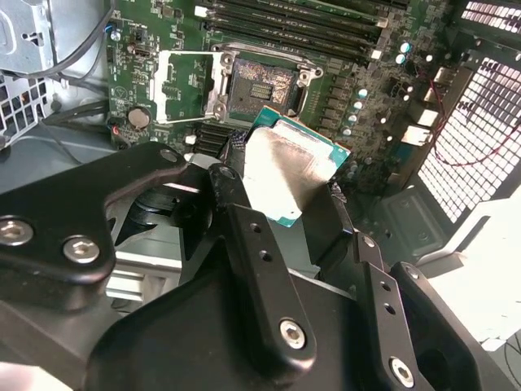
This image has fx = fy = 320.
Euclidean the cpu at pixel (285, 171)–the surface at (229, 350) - 3.6in.
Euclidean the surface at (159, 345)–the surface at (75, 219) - 1.2in.
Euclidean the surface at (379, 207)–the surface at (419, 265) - 3.2in.
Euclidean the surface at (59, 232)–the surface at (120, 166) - 1.2in.
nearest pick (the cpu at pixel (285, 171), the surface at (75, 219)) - The surface at (75, 219).
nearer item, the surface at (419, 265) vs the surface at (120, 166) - The surface at (120, 166).
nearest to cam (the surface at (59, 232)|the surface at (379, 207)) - The surface at (59, 232).
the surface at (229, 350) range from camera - 2.4in.
